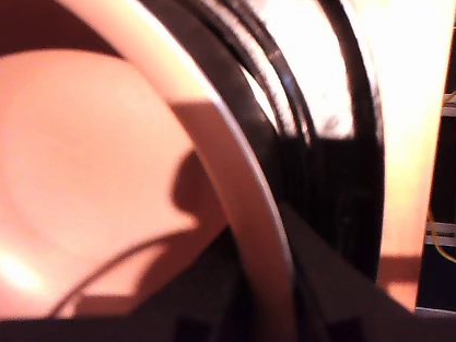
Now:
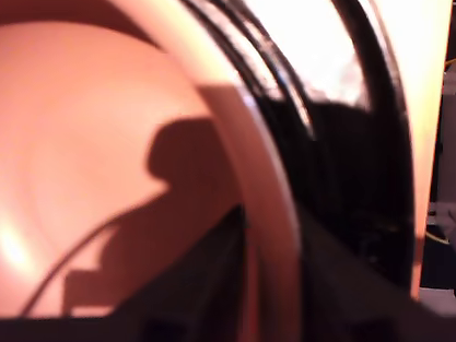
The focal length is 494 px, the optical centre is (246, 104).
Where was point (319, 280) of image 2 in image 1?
on the gripper
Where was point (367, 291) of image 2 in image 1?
on the gripper
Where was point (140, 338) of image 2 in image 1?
on the gripper
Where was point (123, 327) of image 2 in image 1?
on the gripper
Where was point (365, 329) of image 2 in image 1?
on the gripper
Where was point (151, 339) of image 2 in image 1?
on the gripper
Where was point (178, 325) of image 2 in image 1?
on the gripper
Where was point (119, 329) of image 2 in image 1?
on the gripper
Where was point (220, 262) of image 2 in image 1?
on the gripper
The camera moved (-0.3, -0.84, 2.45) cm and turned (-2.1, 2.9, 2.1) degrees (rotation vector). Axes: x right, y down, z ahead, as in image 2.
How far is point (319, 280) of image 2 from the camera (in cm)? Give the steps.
Same point in image 1: it moves with the camera, so can't triangulate
Depth ≈ 9.3 cm
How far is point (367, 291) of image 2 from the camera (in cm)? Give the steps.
Same point in image 1: it moves with the camera, so can't triangulate
Depth ≈ 8.5 cm
